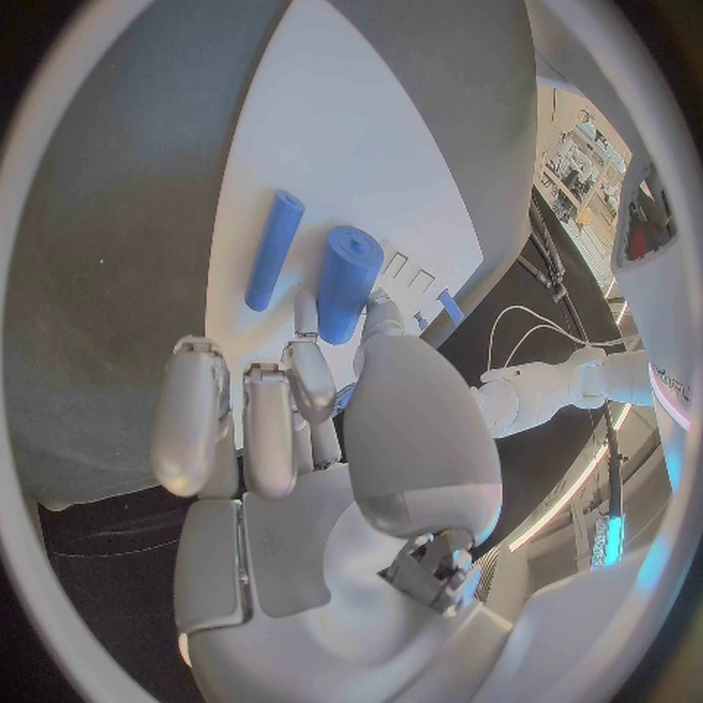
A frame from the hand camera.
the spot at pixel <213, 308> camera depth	10 centimetres
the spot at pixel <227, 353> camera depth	13 centimetres
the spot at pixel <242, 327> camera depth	12 centimetres
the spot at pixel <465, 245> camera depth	22 centimetres
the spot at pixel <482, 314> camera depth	63 centimetres
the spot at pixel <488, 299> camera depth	61 centimetres
